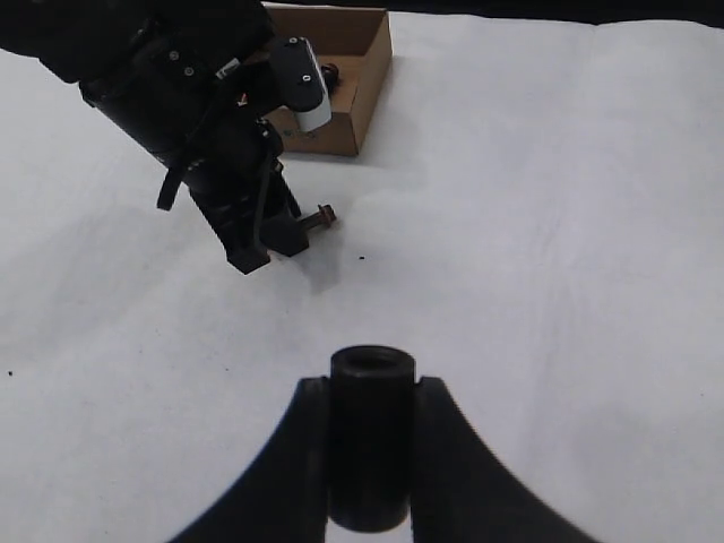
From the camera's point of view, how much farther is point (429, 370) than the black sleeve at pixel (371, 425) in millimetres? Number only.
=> 275
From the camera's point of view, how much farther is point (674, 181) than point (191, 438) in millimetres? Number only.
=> 67
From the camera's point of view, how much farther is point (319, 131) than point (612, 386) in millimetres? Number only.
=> 128
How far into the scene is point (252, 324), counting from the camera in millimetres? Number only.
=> 414
